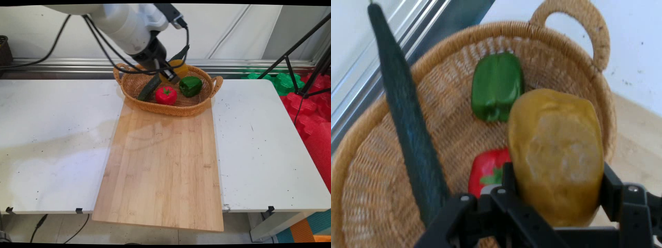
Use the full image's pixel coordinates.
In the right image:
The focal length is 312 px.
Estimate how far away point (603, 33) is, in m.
0.327
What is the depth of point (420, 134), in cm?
36.1
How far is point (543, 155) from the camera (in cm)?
15.1
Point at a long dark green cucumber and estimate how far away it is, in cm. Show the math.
Position in the image: (408, 129)
Edges: (392, 117), (420, 109)
Span in pixels = √((420 − 392)² + (117 − 109)²) = 29 px
True span ≈ 3.3 cm
Depth = focal length × true span ÷ span in pixels = 312 × 3.3 ÷ 29 = 35.5 cm
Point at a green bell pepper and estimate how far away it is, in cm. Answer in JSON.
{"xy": [497, 86], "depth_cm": 37.6}
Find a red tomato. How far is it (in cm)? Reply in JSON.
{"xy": [486, 170], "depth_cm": 34.3}
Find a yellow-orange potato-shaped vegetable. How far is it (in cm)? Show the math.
Position in the image: (556, 154)
Edges: (511, 157), (603, 157)
Span in pixels = 603 − 511 = 92 px
True span ≈ 4.5 cm
Depth = focal length × true span ÷ span in pixels = 312 × 4.5 ÷ 92 = 15.3 cm
